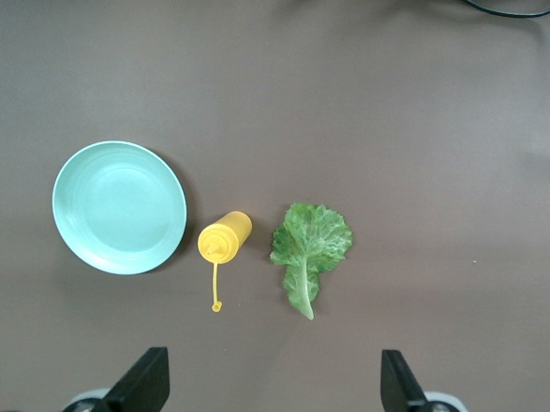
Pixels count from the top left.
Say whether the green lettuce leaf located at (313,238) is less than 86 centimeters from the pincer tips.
yes

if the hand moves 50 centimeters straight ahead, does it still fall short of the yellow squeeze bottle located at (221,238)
no

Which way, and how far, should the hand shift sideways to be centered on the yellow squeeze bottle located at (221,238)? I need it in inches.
left by 3.1 inches

